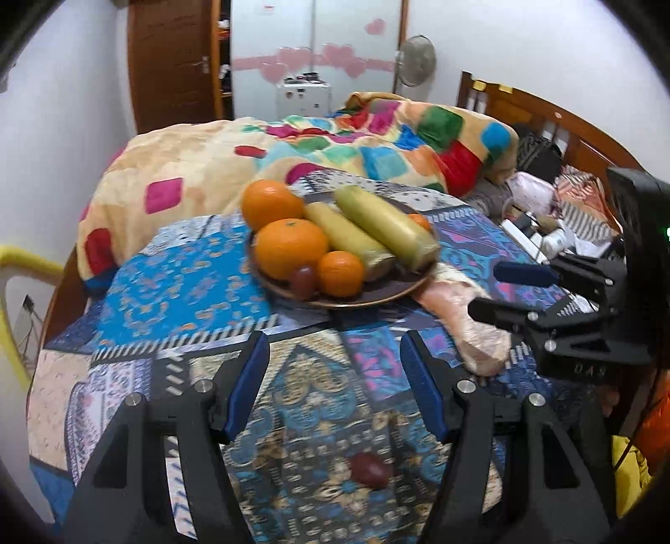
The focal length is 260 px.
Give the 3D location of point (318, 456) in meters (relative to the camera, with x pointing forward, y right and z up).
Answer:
(0.125, -0.010, -0.112)

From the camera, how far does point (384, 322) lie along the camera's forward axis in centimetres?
20.3

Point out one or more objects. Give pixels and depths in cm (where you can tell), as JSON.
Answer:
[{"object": "small dark fruit", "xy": [303, 280], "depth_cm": 18.6}, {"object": "dark red fruit", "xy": [370, 470], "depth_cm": 10.9}, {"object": "brown plate", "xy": [377, 293], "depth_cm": 20.8}, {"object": "cloth-covered table", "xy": [188, 276], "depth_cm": 23.5}, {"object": "colourful blanket", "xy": [377, 138]}, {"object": "large pomelo wedge", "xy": [469, 330], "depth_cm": 17.4}]

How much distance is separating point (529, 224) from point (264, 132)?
888 mm

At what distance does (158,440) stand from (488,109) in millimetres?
1786

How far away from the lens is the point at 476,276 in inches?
9.64

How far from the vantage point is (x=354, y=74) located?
1651 mm

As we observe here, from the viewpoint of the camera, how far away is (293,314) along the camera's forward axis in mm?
207

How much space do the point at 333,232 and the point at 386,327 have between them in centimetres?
9.8

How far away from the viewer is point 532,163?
30.89 inches

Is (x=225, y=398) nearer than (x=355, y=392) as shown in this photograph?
Yes

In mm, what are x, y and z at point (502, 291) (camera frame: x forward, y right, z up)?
(229, 174, -23)

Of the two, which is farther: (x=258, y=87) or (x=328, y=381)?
(x=258, y=87)

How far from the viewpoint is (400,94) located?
66.15 inches

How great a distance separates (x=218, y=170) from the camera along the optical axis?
1.544ft

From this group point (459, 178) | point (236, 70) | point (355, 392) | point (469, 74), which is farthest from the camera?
point (236, 70)

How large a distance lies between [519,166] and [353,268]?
1104 mm

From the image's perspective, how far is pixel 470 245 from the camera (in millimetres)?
284
